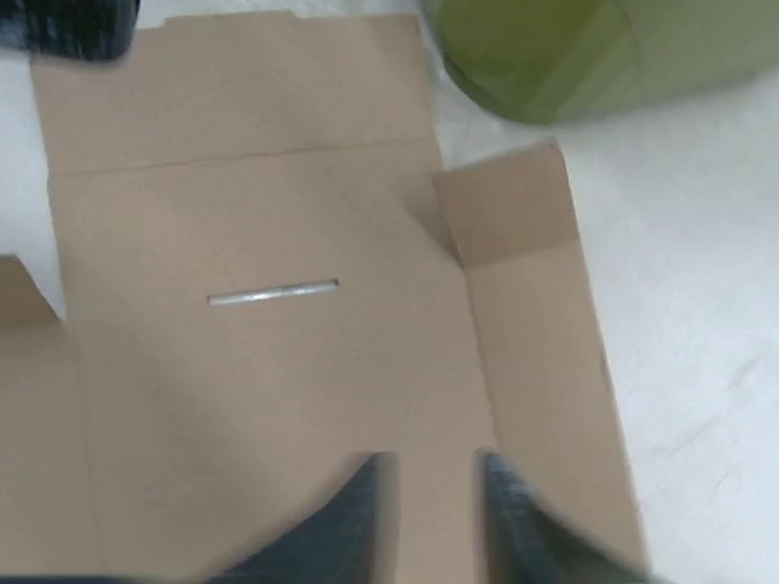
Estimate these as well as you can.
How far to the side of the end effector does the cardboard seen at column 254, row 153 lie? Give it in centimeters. Left 8.6 centimeters
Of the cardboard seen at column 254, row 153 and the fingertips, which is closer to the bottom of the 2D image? The fingertips
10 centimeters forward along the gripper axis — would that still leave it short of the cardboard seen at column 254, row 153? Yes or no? Yes
